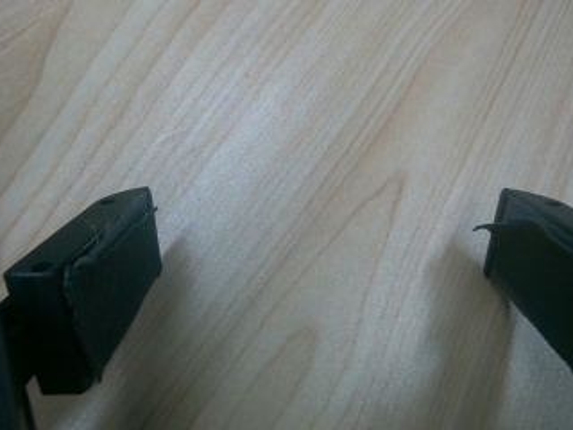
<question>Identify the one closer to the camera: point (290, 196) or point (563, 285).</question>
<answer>point (563, 285)</answer>
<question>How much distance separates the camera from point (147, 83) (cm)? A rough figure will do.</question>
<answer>13</answer>
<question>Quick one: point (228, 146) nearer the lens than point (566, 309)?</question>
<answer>no</answer>
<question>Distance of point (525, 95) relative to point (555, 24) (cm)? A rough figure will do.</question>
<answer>4</answer>
